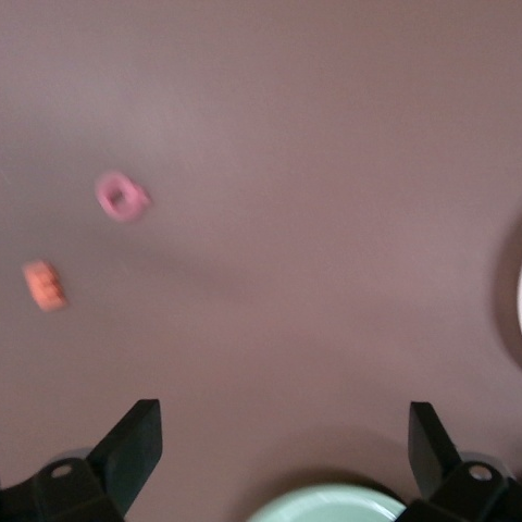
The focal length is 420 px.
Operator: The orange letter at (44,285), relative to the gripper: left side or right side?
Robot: Left, judging by the image.
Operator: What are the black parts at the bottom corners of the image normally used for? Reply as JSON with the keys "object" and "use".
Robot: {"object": "gripper fingers", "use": "grasping and holding objects"}
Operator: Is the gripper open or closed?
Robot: Open
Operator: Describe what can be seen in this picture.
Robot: Two small objects, one pink with a hole through it and one orange, lie on a plain pinkish-brown surface. The rim of a pale green round dish shows at the bottom, between two black gripper fingers, and a sliver of something white is at the right edge. The small objects look a little blurry.
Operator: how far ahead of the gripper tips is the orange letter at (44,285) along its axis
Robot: About 19.6 centimeters along the axis.
